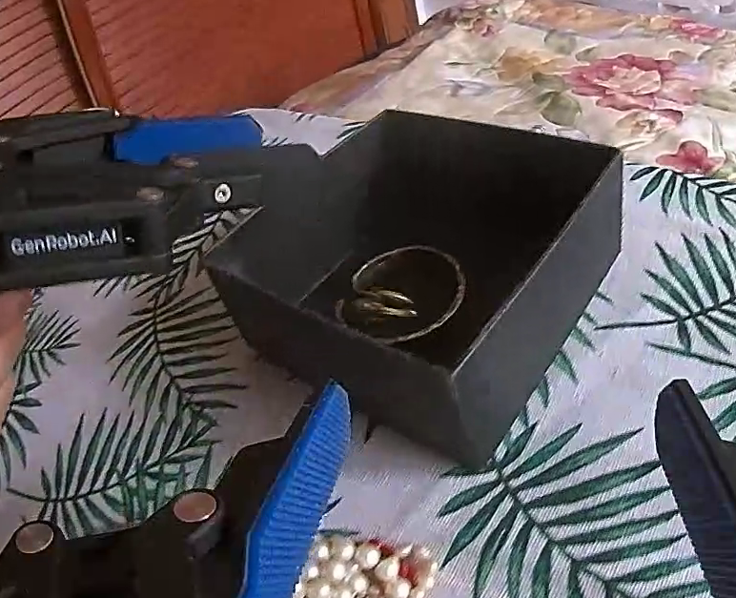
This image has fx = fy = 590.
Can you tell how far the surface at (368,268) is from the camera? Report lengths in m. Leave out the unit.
0.277
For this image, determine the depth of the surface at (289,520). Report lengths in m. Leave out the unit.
0.088
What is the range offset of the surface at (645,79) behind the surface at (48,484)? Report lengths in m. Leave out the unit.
0.719
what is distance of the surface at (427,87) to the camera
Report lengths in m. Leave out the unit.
1.030
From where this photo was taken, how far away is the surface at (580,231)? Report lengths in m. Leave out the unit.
0.197
